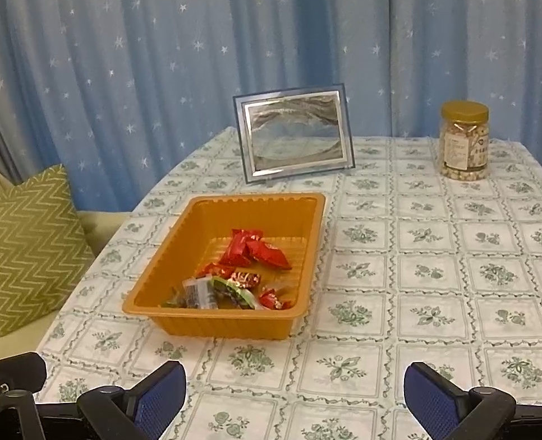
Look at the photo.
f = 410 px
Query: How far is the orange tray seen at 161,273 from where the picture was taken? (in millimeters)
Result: 526 mm
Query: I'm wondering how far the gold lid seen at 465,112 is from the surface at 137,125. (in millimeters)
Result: 870 mm
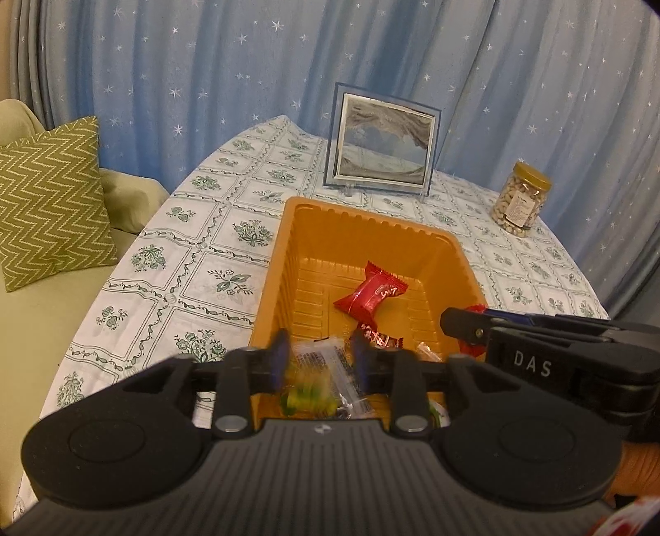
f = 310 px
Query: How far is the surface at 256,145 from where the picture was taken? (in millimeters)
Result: 574 mm
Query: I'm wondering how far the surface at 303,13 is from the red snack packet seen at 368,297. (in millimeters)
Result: 667 mm
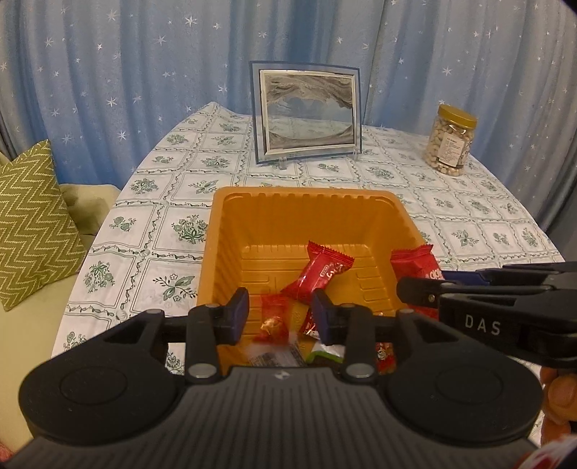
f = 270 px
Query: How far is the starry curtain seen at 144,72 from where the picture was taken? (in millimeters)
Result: 577 mm
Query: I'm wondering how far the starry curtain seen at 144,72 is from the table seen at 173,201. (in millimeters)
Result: 504 mm
